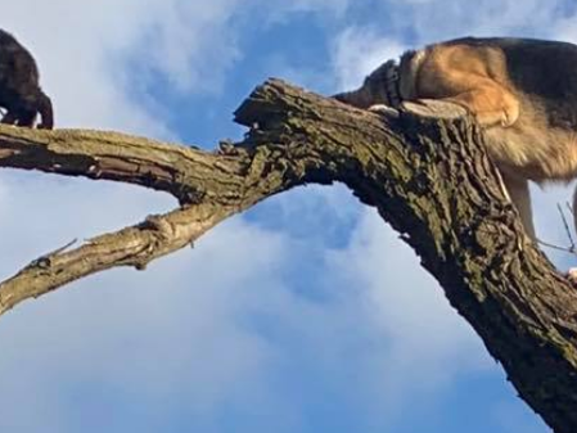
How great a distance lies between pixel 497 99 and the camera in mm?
7462

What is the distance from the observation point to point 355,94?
785 centimetres

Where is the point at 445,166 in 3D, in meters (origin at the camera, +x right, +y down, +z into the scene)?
(0.58, -0.19, 5.61)

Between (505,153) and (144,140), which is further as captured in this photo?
(505,153)

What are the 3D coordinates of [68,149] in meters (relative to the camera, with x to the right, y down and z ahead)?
(-0.78, -0.24, 5.41)

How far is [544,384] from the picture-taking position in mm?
5350

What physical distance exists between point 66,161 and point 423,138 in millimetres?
1320

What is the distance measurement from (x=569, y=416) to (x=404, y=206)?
3.25 feet

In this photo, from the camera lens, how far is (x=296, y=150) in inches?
225

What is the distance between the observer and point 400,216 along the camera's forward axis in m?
5.67

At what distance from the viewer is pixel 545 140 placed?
7420 millimetres

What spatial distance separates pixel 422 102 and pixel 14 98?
2471mm

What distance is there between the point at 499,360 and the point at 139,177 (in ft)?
4.83

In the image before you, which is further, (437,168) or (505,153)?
(505,153)

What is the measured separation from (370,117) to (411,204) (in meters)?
0.43

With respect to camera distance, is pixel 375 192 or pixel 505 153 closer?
pixel 375 192

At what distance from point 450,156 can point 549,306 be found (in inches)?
26.9

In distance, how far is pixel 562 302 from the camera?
5407 mm

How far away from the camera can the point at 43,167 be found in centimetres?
547

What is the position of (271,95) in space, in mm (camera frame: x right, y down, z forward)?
(-64, -467, 5847)

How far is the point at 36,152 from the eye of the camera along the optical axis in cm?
542
